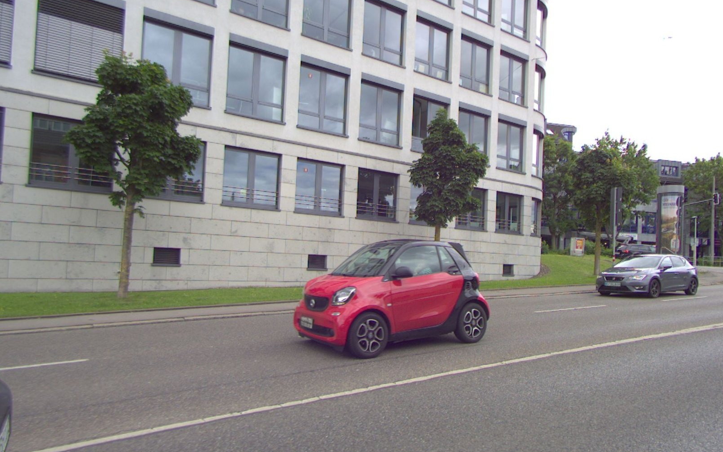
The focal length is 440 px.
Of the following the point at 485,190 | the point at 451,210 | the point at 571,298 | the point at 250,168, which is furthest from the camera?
the point at 485,190

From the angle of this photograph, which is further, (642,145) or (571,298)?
(642,145)

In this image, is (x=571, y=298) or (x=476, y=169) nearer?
(x=571, y=298)

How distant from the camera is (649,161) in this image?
5053cm

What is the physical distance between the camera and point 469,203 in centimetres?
1742

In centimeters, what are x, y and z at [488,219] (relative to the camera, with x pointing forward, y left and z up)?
(2213, -629, 33)

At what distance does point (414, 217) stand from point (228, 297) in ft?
26.9

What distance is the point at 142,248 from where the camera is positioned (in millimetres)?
13843

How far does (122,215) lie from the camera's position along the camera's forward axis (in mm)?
13592

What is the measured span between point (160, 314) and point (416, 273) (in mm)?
5842

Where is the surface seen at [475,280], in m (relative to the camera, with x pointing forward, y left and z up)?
(6.76, -1.74, -0.80)

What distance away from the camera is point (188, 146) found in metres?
12.0

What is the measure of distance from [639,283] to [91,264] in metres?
17.4

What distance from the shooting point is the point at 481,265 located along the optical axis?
7.01 meters

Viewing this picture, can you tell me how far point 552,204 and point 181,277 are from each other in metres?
45.3

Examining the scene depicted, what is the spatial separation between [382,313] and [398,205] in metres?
13.3

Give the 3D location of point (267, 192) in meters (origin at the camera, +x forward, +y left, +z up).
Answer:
(16.26, 3.46, 1.16)

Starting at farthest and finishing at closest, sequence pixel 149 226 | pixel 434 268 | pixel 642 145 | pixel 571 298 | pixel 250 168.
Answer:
pixel 642 145
pixel 250 168
pixel 149 226
pixel 571 298
pixel 434 268

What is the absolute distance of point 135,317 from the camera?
349 inches

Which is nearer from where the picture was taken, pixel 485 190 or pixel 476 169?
pixel 476 169

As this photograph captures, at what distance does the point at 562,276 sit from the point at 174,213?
54.9ft

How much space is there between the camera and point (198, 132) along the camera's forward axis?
48.9 feet

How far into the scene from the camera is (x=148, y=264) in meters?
13.9
